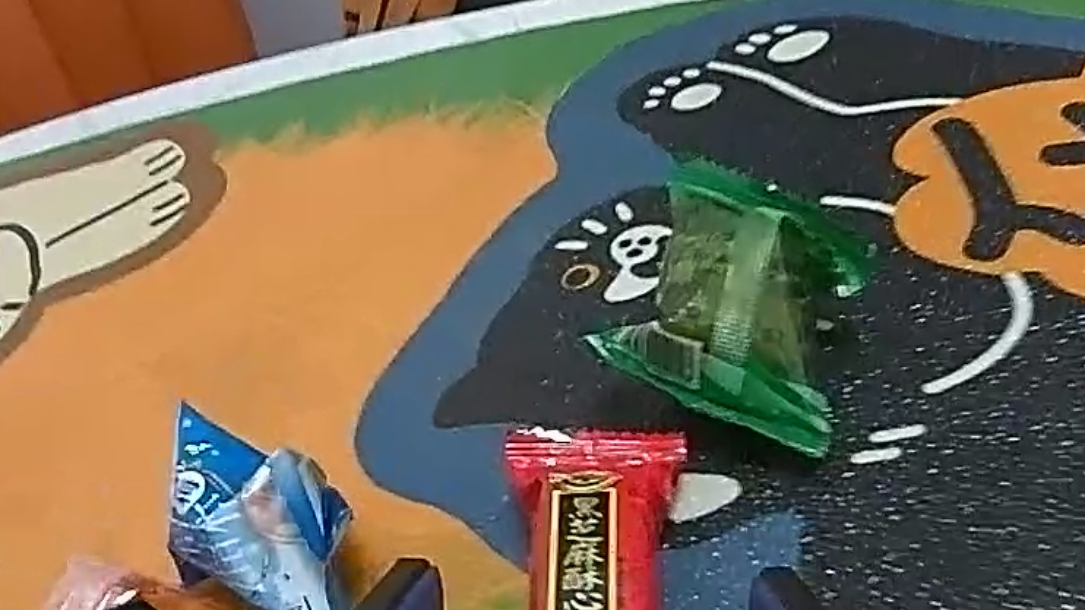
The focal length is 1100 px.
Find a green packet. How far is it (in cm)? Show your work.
Position in the image: (749, 280)
Opposite edges: (699, 411), (796, 195)
Size in pixels = sqrt((796 - 699)**2 + (411 - 195)**2) = 237 px
True size ~ 4.9 cm
Distance from the camera = focal length * true size / size in pixels = 1100 * 4.9 / 237 = 22.7 cm
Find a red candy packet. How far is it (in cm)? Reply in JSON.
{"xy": [595, 492], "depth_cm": 19.9}
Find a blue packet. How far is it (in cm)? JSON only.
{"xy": [253, 524], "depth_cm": 20.7}
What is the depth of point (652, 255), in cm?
27.9
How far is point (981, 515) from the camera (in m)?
0.190
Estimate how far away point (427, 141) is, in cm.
36.5
